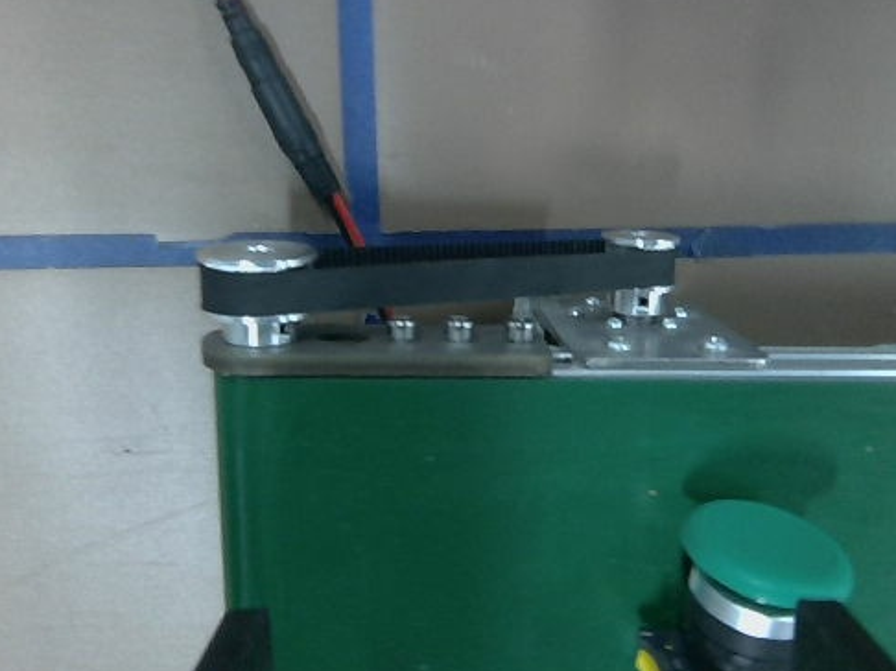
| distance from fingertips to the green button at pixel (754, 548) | 7.4 cm |
